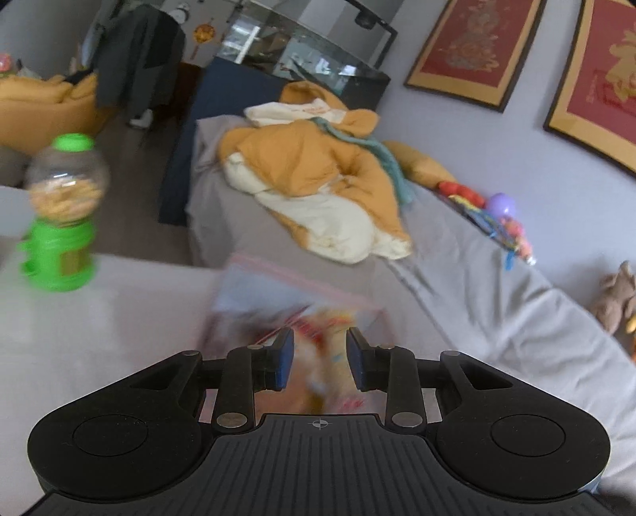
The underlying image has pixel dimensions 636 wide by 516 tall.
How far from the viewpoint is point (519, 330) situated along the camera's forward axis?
688mm

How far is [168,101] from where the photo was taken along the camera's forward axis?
3.946ft

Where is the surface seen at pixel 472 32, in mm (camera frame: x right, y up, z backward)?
(843, 1259, -1094)

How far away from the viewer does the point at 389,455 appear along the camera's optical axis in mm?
49

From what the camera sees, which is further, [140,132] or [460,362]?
[140,132]

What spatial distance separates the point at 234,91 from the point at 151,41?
49.9cm

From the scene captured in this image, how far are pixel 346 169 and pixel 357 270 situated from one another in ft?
1.612

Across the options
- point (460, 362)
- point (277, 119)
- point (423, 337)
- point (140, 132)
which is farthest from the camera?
point (140, 132)

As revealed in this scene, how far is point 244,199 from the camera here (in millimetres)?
936

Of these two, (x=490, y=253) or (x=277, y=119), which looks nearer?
(x=490, y=253)

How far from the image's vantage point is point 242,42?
119.0 centimetres

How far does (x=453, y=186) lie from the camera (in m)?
1.050

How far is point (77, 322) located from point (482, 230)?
1021 millimetres

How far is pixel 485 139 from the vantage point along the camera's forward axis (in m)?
1.084

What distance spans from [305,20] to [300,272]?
298.2cm

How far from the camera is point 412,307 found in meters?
0.760

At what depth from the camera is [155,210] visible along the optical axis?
4.978 ft

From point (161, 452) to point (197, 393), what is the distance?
34mm

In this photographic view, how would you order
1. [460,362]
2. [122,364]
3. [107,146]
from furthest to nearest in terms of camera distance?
1. [107,146]
2. [122,364]
3. [460,362]

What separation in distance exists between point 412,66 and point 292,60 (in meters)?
0.727

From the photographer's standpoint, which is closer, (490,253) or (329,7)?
(490,253)

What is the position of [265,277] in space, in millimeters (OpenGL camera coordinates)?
(-60, -18, -331)

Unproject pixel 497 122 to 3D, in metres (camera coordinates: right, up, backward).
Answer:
(0.795, 0.618, -1.038)
